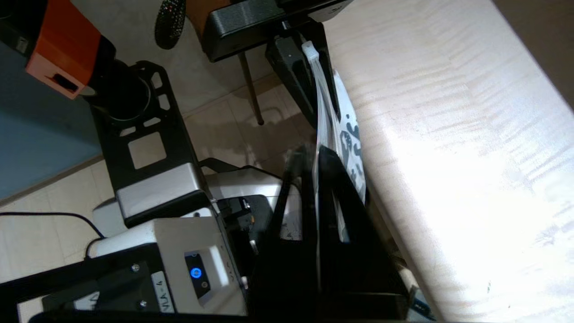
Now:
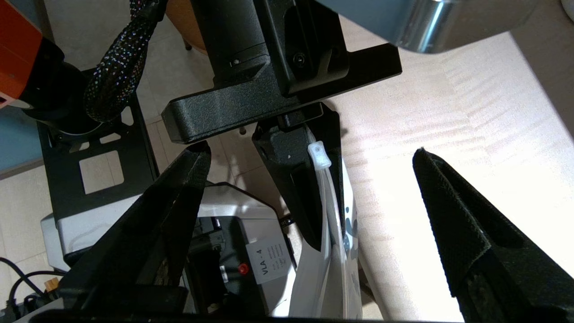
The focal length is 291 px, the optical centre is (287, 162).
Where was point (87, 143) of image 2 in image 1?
[133, 128]
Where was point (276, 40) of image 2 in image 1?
out of view
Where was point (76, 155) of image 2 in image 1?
[125, 138]
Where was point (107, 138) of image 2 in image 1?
[150, 122]
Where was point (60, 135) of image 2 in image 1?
[112, 121]
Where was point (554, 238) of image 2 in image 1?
[528, 150]
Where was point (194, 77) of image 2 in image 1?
[212, 76]
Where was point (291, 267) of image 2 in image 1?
hidden
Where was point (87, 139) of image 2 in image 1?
[133, 124]
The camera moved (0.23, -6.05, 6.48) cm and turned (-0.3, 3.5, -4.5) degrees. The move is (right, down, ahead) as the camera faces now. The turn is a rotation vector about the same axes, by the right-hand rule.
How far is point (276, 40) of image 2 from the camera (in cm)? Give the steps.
In image 1: out of view, so can't triangulate
Depth ≈ 10.3 cm
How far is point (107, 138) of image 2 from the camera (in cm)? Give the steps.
In image 1: (150, 122)
Lens distortion: small
Without the rotation = (150, 122) rotated by (0.3, -3.5, 4.5) degrees = (131, 107)
Parallax in y = 107 - 138 = -31 px
Pixels from centre = 107 - 162 = -55 px
Depth = (focal length × move down - pixels from centre × move ahead) / parallax = (291 × (-6.05) - (-55) × 6.48) / (-31) = (-1760.55 - (-356.4)) / (-31) = -1404.15 / (-31) = 45.3 cm
